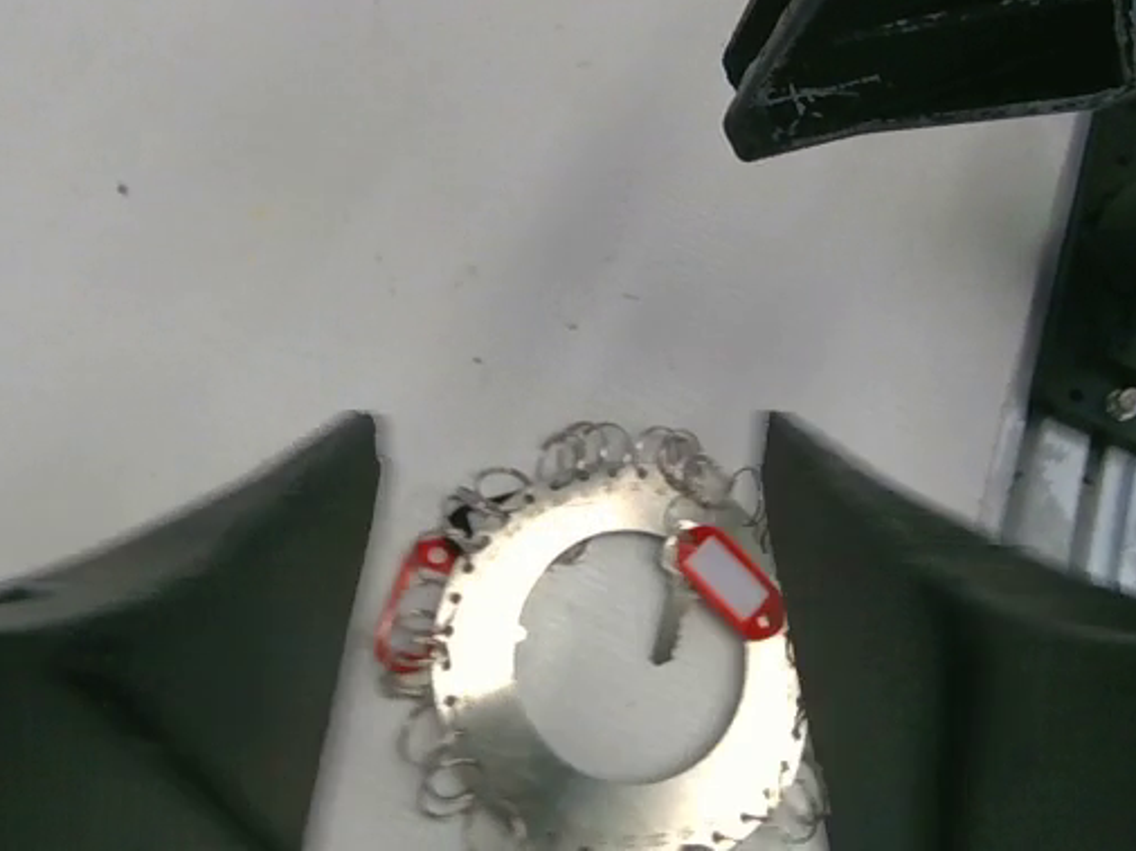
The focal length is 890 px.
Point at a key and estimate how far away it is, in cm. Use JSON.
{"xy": [678, 593], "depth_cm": 33.3}
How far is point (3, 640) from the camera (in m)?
0.062
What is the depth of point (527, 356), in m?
0.366
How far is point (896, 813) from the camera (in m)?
0.104
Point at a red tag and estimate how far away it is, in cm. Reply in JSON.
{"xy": [714, 563], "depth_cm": 33.2}
